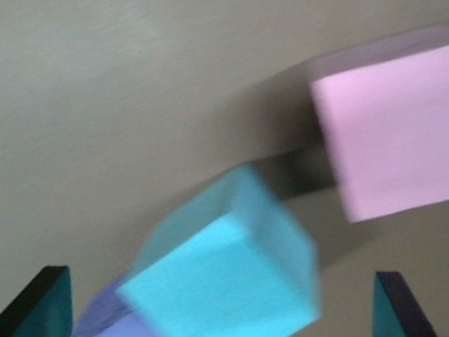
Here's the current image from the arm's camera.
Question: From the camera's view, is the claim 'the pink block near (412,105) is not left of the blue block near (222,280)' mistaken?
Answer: no

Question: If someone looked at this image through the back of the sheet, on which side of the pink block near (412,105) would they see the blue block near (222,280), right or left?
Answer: right

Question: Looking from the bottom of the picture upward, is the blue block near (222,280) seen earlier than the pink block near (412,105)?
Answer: yes

